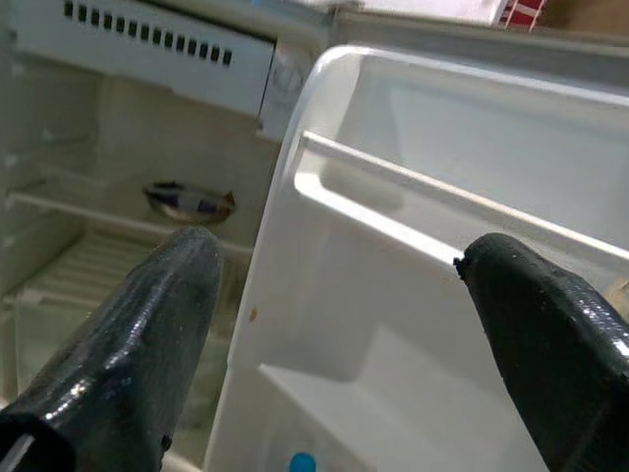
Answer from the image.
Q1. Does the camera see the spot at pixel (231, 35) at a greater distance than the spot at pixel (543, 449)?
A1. yes

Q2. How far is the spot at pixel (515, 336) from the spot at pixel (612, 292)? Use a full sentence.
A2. Taking depth into account, the spot at pixel (515, 336) and the spot at pixel (612, 292) are 21.0 cm apart.

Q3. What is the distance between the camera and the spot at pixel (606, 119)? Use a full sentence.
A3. In camera coordinates, the spot at pixel (606, 119) has a depth of 27.2 cm.

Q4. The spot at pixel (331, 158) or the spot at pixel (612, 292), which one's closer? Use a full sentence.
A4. Comparing the spot at pixel (612, 292) and the spot at pixel (331, 158), the smaller distance from the camera belongs to the spot at pixel (612, 292).

